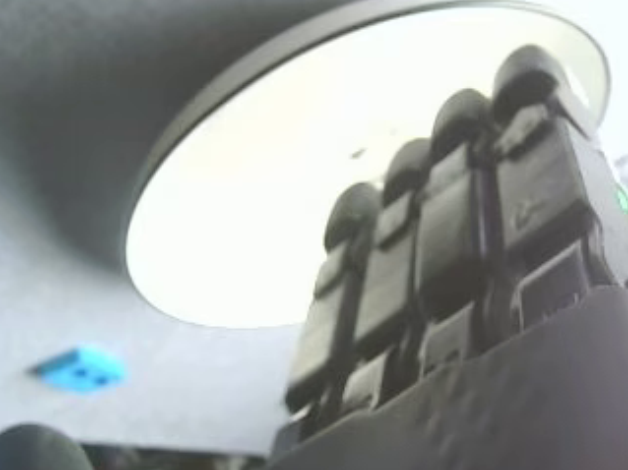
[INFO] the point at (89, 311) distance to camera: 11.7 inches
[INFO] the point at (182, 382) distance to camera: 16.5 inches
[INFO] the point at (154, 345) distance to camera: 14.0 inches
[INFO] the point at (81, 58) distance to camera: 7.1 inches
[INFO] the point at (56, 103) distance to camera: 7.5 inches
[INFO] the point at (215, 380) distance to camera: 17.3 inches
